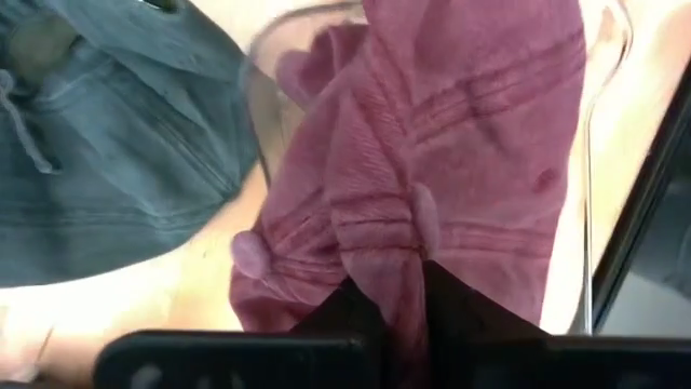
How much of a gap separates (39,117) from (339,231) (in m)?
0.21

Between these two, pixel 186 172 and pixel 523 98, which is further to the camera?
pixel 186 172

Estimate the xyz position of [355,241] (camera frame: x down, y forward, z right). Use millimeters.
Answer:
(11, 88, 2)

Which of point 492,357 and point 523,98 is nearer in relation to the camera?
point 492,357

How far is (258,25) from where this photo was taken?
0.724 ft

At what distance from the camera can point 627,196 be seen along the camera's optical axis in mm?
312

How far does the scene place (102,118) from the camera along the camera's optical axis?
196 mm

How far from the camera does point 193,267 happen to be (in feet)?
0.80

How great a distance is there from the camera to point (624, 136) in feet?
0.98

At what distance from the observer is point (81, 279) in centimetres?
21.9

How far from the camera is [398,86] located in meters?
0.10

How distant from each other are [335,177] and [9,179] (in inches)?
8.30

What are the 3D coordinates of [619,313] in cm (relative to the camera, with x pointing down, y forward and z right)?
(11.3, 33.9, 26.6)

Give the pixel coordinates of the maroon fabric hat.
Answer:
[433, 162]

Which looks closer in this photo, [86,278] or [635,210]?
[86,278]

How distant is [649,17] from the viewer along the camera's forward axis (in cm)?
28.1

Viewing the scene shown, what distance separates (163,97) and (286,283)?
0.15 metres

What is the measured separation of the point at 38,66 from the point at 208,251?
0.14m
